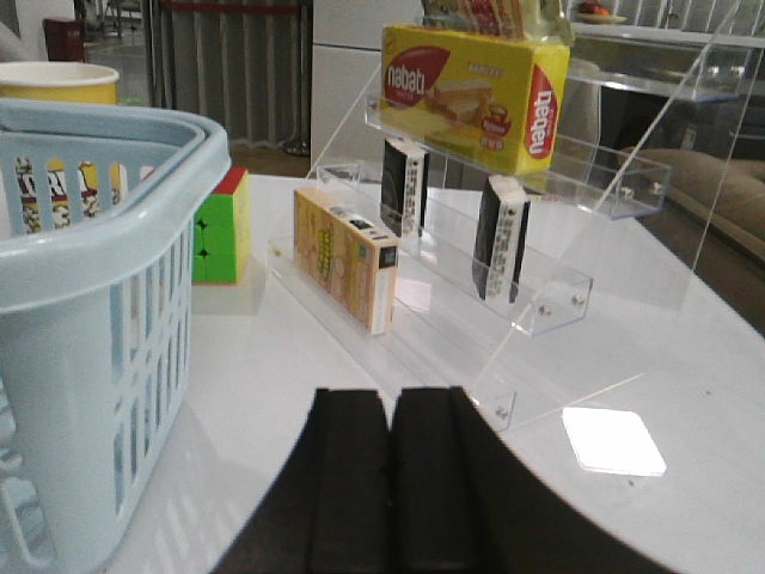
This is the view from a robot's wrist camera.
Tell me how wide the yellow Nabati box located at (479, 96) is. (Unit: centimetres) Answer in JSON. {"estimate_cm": 9.5}
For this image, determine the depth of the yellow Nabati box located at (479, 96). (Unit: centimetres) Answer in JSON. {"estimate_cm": 46.3}
